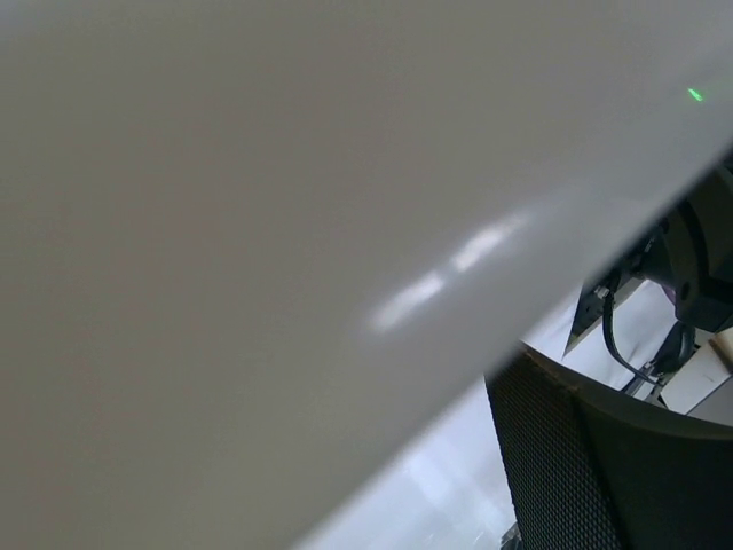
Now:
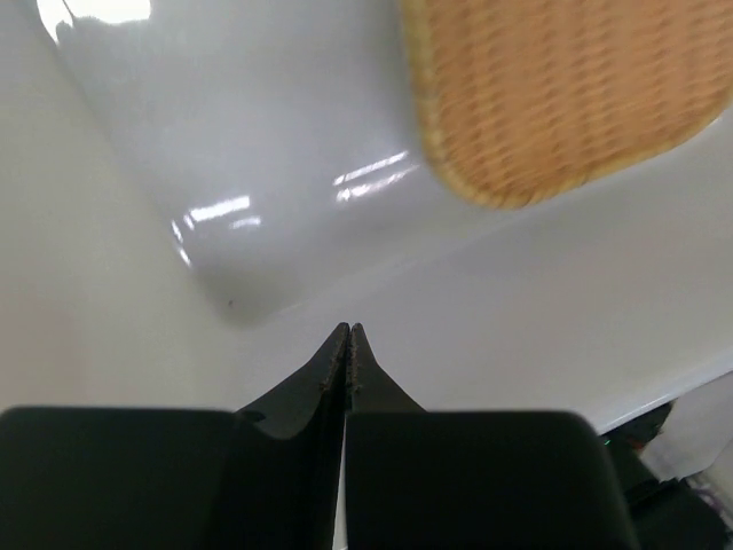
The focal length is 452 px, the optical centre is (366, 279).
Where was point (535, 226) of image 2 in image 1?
out of view
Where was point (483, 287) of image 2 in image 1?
out of view
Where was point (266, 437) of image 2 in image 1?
on the gripper
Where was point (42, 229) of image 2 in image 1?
out of view
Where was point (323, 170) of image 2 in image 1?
out of view
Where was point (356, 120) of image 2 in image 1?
out of view
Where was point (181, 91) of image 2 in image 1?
out of view
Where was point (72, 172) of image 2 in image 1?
out of view
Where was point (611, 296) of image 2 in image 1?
out of view
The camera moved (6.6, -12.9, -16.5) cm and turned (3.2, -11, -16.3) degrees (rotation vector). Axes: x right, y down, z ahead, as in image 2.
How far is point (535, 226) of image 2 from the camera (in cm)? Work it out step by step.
In image 1: out of view, so can't triangulate
Depth ~ 28.8 cm
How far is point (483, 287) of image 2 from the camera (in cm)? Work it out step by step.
In image 1: out of view, so can't triangulate
Depth ~ 29.6 cm
